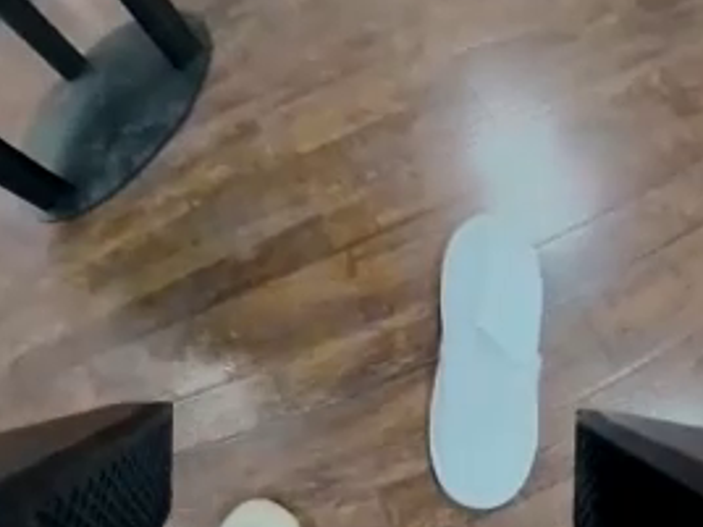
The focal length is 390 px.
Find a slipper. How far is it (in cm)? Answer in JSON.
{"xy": [491, 357], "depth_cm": 39.9}
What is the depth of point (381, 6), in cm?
69.3
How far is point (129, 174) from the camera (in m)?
0.649
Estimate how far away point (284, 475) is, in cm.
40.7
